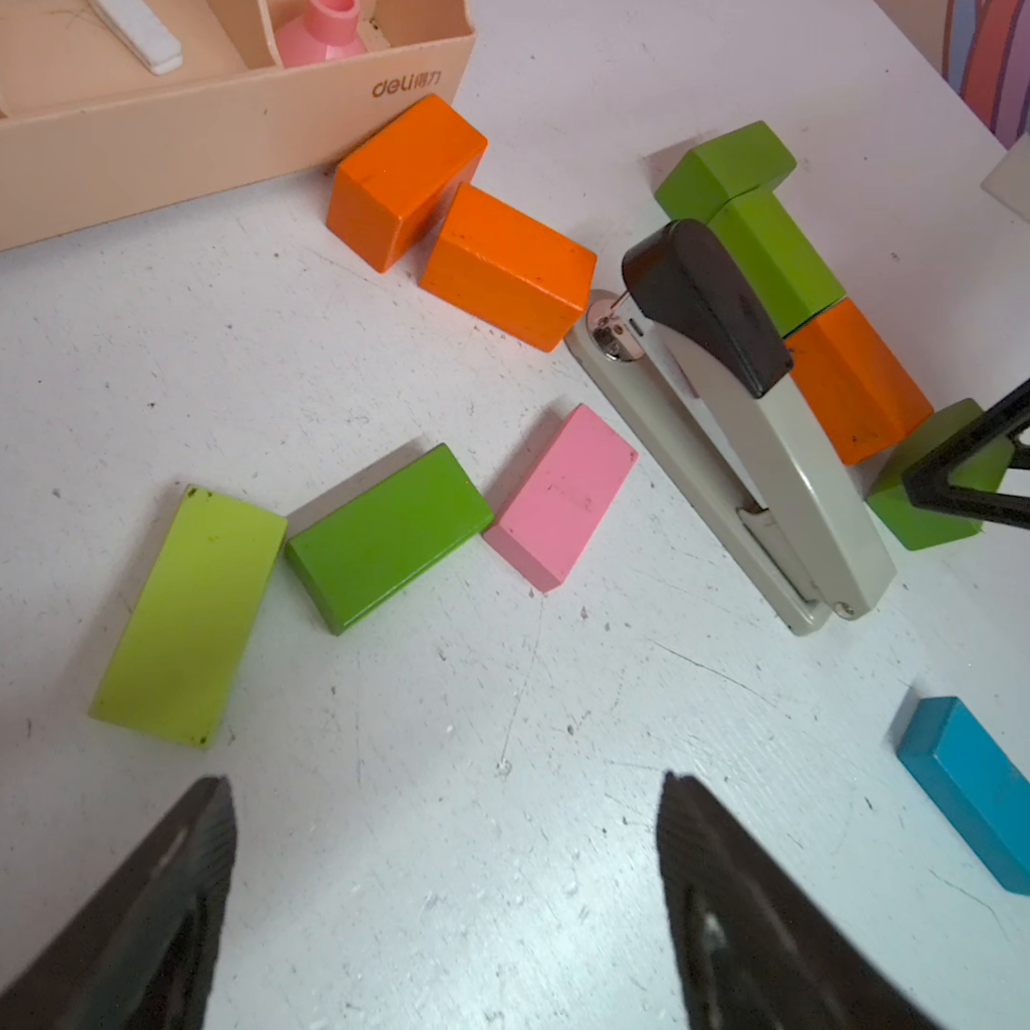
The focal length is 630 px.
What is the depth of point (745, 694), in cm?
22.5
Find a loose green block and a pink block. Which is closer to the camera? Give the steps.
Loose green block: pixel (385, 538), depth ≈ 18.8 cm
Pink block: pixel (561, 493), depth ≈ 21.3 cm
Comparison: 18.8 < 21.3
Answer: loose green block
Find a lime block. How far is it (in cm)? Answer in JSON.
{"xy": [191, 615], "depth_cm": 16.4}
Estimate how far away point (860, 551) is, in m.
0.218
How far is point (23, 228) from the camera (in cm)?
18.8
